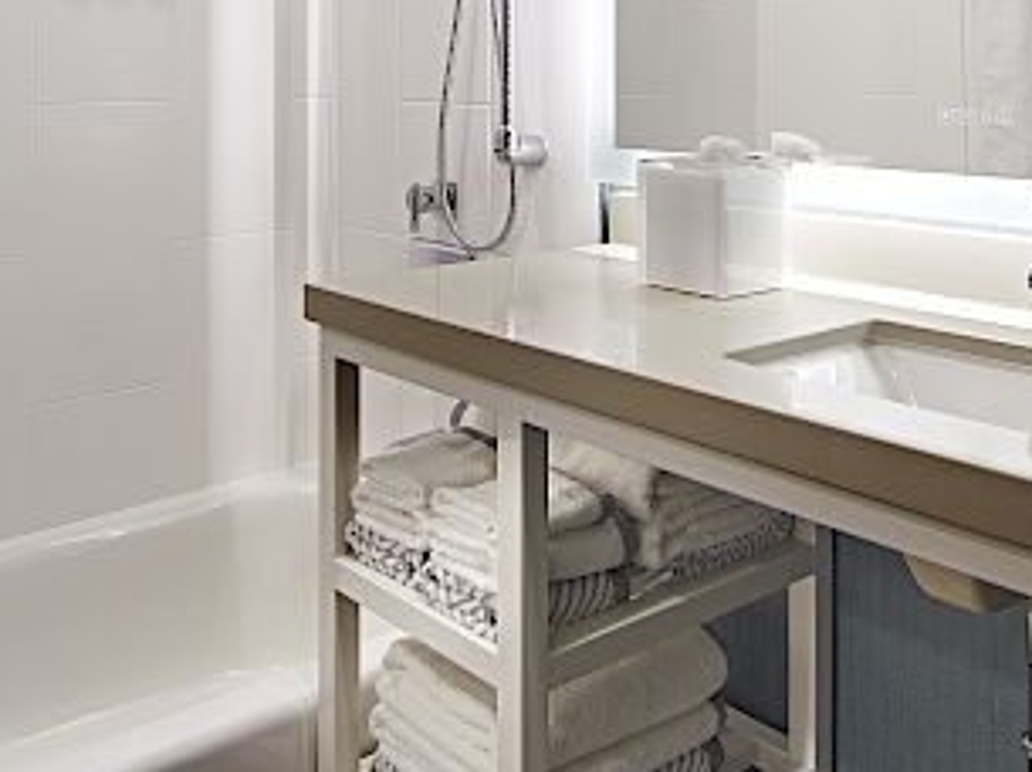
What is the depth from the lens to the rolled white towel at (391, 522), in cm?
152.1
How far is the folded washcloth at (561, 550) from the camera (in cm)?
140.7
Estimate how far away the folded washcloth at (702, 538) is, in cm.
147.6
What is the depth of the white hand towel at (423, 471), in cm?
156.3
